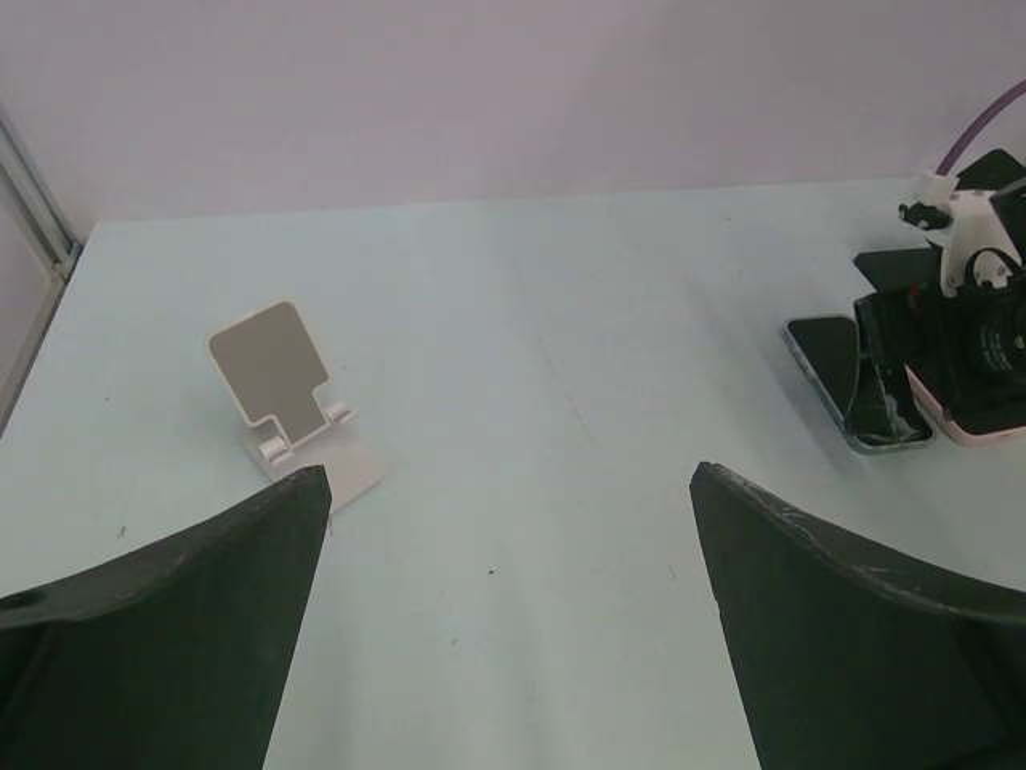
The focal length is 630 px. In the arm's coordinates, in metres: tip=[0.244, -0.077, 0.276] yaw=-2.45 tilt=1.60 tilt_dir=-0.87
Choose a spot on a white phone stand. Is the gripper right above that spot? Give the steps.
White phone stand: pixel (265, 356)
Where the gripper would land: (496, 735)
Offset right in the image: about -0.156 m
Offset up in the image: about 0.198 m
Image right, in the arm's axes = (cos(yaw), sin(yaw)) = (cos(-2.45), sin(-2.45)) = (-0.770, -0.638)
Image up, in the arm's axes = (-sin(yaw), cos(yaw)) = (0.638, -0.770)
Move = offset right * image right + offset up * image up = -0.156 * (-0.770, -0.638) + 0.198 * (0.638, -0.770) = (0.246, -0.053) m
Target = tip + move = (0.244, -0.077) + (0.246, -0.053) = (0.490, -0.130) m
Length of the move = sqrt(0.246^2 + (-0.053)^2) = 0.252 m
Lined up (within 0.02 m)? 0.252 >= 0.02, so no
